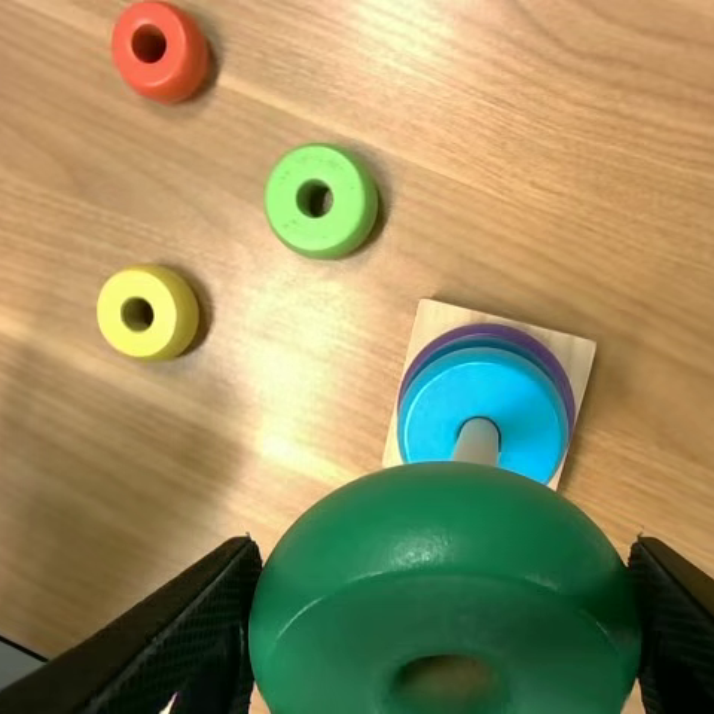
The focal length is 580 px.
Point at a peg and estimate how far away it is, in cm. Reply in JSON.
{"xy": [478, 442], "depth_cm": 18.5}
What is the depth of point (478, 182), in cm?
27.5
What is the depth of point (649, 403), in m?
0.280
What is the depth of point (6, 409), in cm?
31.8
